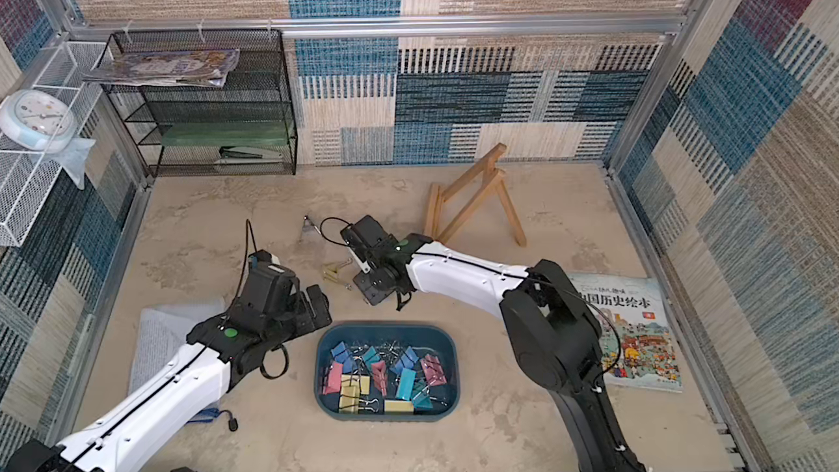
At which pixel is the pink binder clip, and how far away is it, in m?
(431, 363), 0.882 m
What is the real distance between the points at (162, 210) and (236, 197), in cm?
17.0
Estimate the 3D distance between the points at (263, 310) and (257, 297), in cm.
1.9
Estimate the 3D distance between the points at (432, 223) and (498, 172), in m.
0.22
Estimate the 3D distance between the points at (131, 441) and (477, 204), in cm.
67.7
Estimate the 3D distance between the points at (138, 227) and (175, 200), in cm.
10.3
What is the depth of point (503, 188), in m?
0.95
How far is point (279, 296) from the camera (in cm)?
66.0
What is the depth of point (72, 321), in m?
0.96
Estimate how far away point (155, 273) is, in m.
1.04
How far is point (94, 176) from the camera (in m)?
1.05
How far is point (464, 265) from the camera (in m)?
0.65
